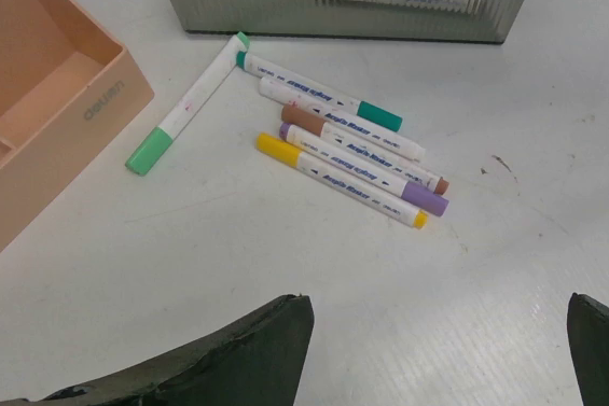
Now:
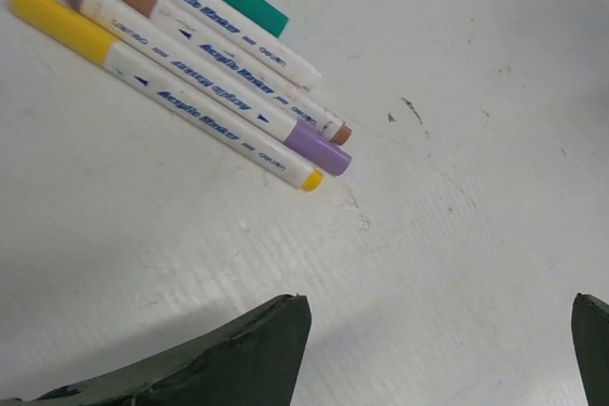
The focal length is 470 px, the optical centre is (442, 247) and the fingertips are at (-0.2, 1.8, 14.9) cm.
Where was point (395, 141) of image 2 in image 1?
[487, 187]
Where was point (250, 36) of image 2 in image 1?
[377, 134]
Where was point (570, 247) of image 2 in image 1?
out of view
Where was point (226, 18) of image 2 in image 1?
[362, 126]
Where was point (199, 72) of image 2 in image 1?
[346, 161]
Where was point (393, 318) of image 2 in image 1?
[491, 321]
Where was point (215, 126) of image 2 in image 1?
[355, 191]
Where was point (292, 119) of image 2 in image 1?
[404, 180]
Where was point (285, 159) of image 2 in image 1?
[400, 207]
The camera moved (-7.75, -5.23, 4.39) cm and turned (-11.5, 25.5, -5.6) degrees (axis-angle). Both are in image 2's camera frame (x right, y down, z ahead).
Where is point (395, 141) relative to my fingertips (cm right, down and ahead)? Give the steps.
Same point in image 1: (487, 187)
Lens distortion: small
With the camera's turn undone = (487, 187) rotated by (11.5, -25.5, 5.6) degrees = (279, 73)
Disparity in x = 279 - 395 = -116 px
Pixels from centre = 279 - 442 = -163 px
Depth = (focal length * move right - pixels from centre * move ahead) / disparity = (470 * (-7.75) - (-163) * 4.39) / (-116) = (-3642.5 - (-715.57)) / (-116) = -2926.93 / (-116) = 25.2 cm
Right of the camera = (x - centre x) * depth / focal length = (395 - 442) * 25.2 / 470 = -2.5 cm
Down from the camera = (y - centre y) * depth / focal length = (141 - 247) * 25.2 / 470 = -5.7 cm
From the fingertips = (right, down, depth) - fingertips = (-2.5, -5.7, 25.2) - (-0.2, 1.8, 14.9) = (-2.3, -7.5, 10.3) cm
If I closed now, would that point be between the fingertips? no
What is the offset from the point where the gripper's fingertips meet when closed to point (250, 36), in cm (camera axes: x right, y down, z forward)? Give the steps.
Same point in image 1: (377, 134)
Lens distortion: small
With the camera's turn undone = (377, 134) rotated by (11.5, -25.5, 5.6) degrees = (136, -27)
Disparity in x = 136 - 250 = -114 px
Pixels from centre = 136 - 442 = -306 px
Depth = (focal length * move right - pixels from centre * move ahead) / disparity = (470 * (-7.75) - (-306) * 4.39) / (-114) = (-3642.5 - (-1343.34)) / (-114) = -2299.16 / (-114) = 20.2 cm
Right of the camera = (x - centre x) * depth / focal length = (250 - 442) * 20.2 / 470 = -8.3 cm
Down from the camera = (y - centre y) * depth / focal length = (36 - 247) * 20.2 / 470 = -9.1 cm
From the fingertips = (right, down, depth) - fingertips = (-8.3, -9.1, 20.2) - (-0.2, 1.8, 14.9) = (-8.1, -10.9, 5.3) cm
If I closed now, would that point be between the fingertips? no
